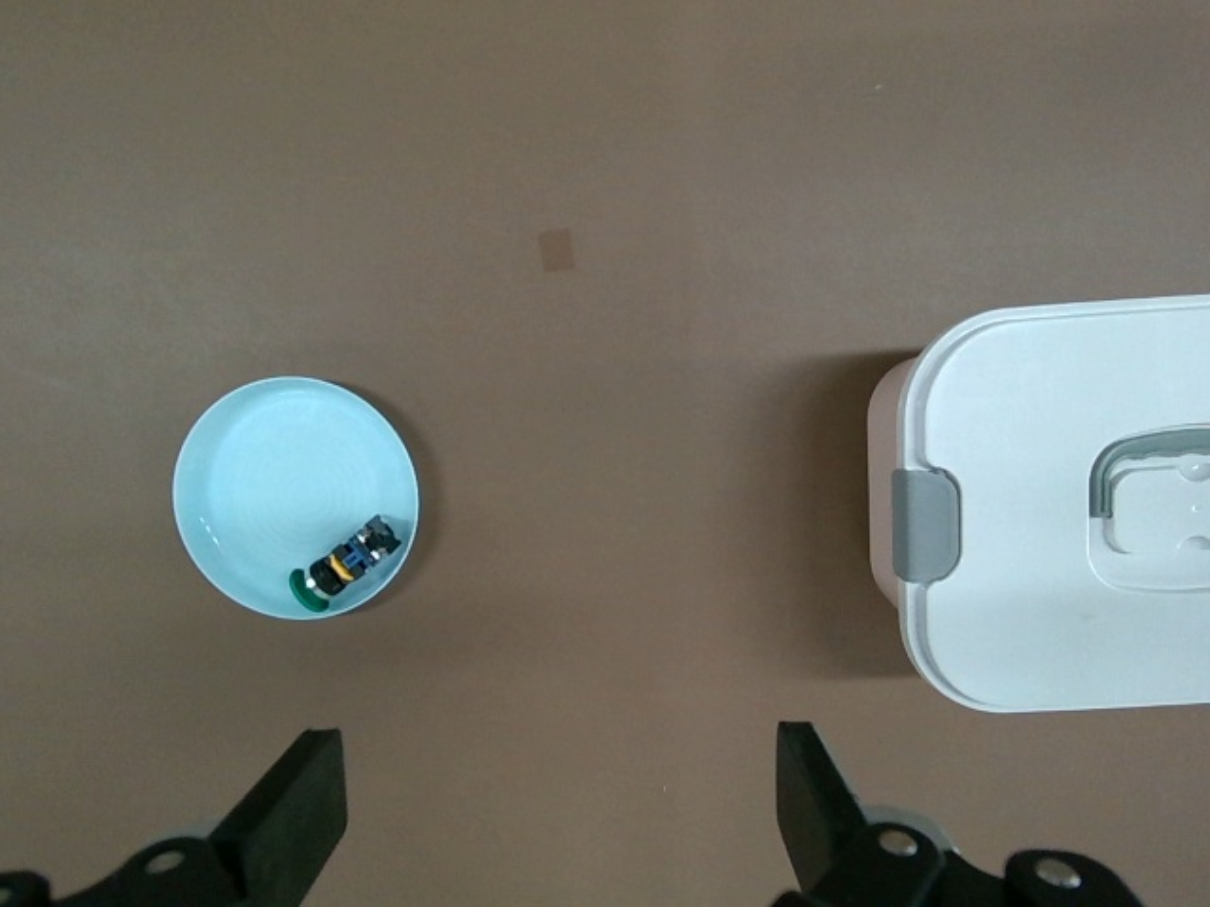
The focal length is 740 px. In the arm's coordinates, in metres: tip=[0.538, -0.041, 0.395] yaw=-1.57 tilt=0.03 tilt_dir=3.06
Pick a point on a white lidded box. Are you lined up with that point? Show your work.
White lidded box: pixel (1059, 513)
Spot straight below the gripper: (599, 480)
Gap right in the image ≈ 0.263 m
Gap up in the image ≈ -0.003 m
Image right, in the arm's axes = (cos(yaw), sin(yaw)) = (cos(-1.57), sin(-1.57)) = (0.001, -1.000)
Image up, in the arm's axes = (-sin(yaw), cos(yaw)) = (1.000, 0.001)
Move = gap right × image right + gap up × image up = 0.263 × (0.001, -1.000) + (-0.003) × (1.000, 0.001) = (-0.003, -0.263) m
New position = tip + move = (0.538, -0.041) + (-0.003, -0.263) = (0.535, -0.304) m
Distance to move = √((-0.003)² + (-0.263)²) = 0.263 m
Lined up (within 0.02 m)? 0.263 ≥ 0.02, so no
